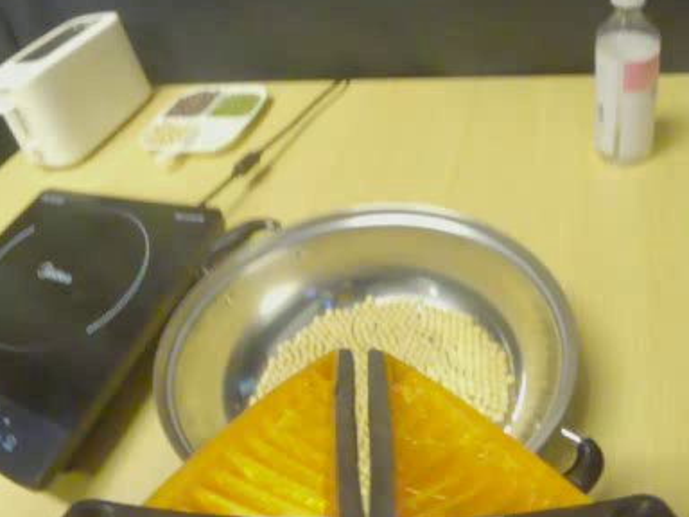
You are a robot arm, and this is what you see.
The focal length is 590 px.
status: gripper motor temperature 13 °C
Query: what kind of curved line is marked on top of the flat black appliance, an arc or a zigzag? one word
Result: arc
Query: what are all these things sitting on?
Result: they're on a light yellowish table.
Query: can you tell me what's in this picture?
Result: a gripper with orange fingers is over a metal pan holding lots of small pale pieces, with a black cooktop, a white toaster, a divided dish and a bottle around it.
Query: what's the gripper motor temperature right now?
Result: the gripper motor is at 13 °c.
Query: What is the distance between the camera and the black induction cooktop located at (38, 327), in cm? A rough figure will do.
Result: roughly 44 centimetres
